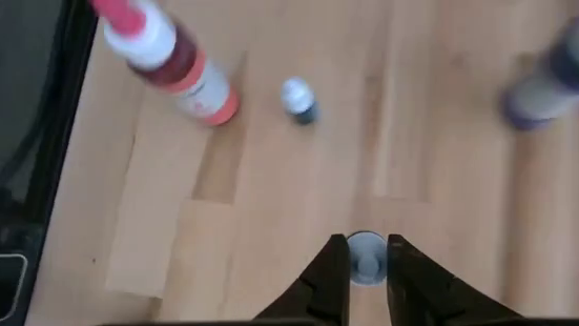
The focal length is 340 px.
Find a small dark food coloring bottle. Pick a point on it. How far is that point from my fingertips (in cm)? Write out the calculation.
Where the fingertips would meet: pixel (369, 247), depth ≈ 10.9 cm
Small dark food coloring bottle: pixel (300, 101), depth ≈ 20.4 cm
Ahead = object depth - fingertip depth = 20.4 - 10.9 = 9.5 cm
Right of the fingertips ≈ -3.2 cm
Down from the fingertips ≈ -7.1 cm
Distance = √(ahead² + right² + down²) = √(9.5² + (-3.2)² + (-7.1)²) = 12.3 cm
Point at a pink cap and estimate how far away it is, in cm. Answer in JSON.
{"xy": [126, 19], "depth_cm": 14.3}
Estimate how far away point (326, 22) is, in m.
0.247
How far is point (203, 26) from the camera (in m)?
0.253
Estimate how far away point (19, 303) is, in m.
0.225
